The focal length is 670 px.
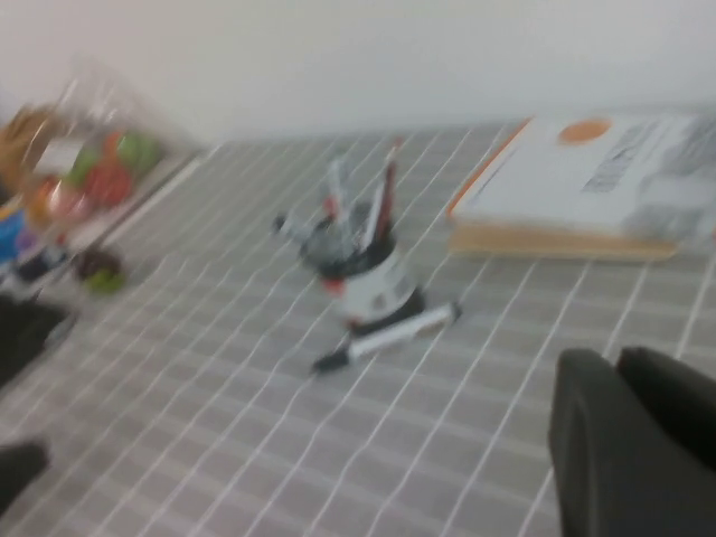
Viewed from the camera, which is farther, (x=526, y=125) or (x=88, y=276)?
(x=88, y=276)

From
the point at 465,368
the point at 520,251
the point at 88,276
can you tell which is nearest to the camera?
the point at 465,368

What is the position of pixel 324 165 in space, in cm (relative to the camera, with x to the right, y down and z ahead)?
(-3.6, -16.7, 101.3)

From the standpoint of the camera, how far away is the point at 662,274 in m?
0.551

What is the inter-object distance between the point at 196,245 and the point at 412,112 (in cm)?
36.3

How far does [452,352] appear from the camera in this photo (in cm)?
57.8

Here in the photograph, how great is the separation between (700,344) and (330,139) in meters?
0.717

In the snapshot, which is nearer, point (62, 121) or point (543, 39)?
point (543, 39)

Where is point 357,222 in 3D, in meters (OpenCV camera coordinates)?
(0.008, -0.050, 0.625)

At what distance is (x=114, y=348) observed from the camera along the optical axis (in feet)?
2.708

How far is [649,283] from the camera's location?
54.9cm

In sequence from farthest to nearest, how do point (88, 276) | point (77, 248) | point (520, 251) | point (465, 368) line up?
point (77, 248) → point (88, 276) → point (520, 251) → point (465, 368)

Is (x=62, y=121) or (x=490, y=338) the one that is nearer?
(x=490, y=338)

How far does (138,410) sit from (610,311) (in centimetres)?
46.8

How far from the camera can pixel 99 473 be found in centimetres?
64.5

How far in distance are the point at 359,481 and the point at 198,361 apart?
0.931ft

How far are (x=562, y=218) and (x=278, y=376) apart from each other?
0.303 metres

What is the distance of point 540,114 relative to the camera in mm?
838

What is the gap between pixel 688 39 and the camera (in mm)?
679

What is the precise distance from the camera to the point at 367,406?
1.862ft

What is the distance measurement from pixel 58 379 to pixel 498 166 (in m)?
0.572

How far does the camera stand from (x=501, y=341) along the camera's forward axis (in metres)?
0.565

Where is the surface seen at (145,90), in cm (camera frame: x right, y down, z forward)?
(-40.0, -36.7, 134.1)
